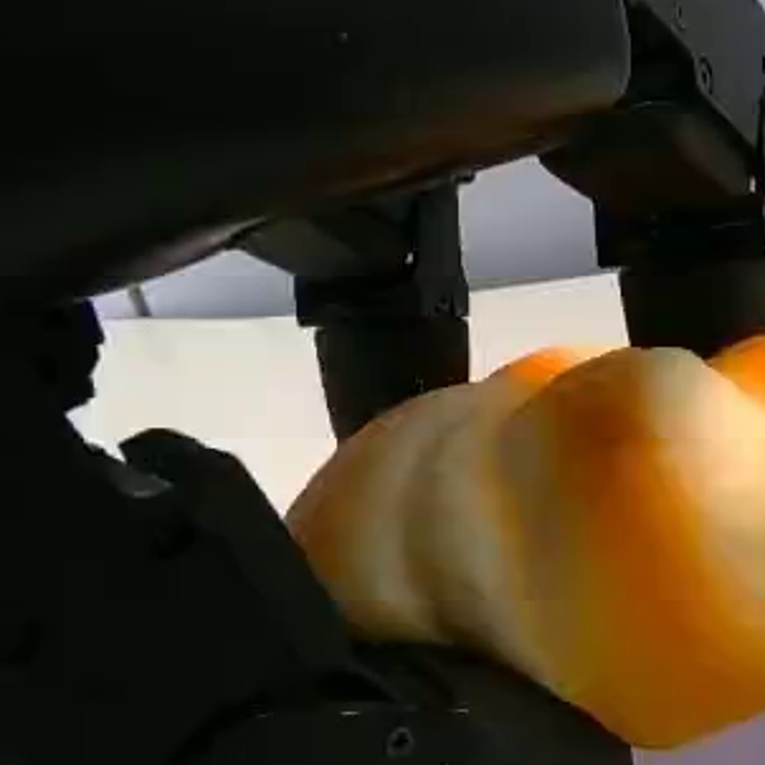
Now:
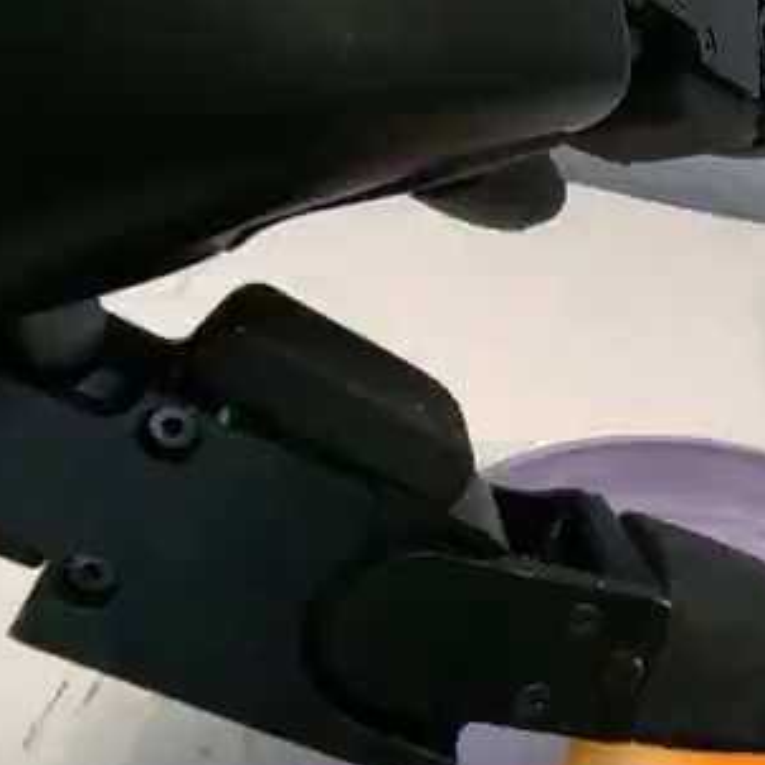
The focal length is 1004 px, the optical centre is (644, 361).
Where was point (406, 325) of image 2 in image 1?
hidden
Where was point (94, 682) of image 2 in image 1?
out of view
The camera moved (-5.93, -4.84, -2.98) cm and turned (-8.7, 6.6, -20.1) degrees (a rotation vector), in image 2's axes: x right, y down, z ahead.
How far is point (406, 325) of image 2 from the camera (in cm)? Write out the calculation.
Same point in image 1: hidden, so can't triangulate
Depth ≈ 36.0 cm
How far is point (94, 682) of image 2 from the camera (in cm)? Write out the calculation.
Same point in image 1: out of view, so can't triangulate
Depth ≈ 22.3 cm
